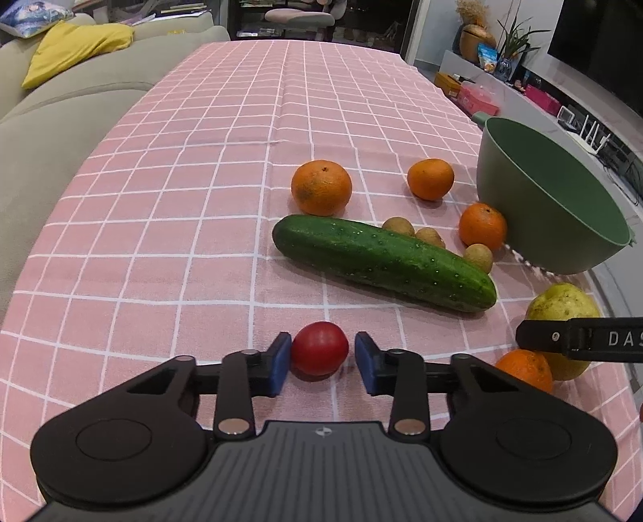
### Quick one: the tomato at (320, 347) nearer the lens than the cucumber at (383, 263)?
yes

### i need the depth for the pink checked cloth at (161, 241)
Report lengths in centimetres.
20.5

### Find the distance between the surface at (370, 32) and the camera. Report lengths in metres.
3.028

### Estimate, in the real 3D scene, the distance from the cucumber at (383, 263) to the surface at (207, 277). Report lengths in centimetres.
11.6

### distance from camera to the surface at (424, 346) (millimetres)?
179

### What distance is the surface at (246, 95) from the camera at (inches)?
15.4

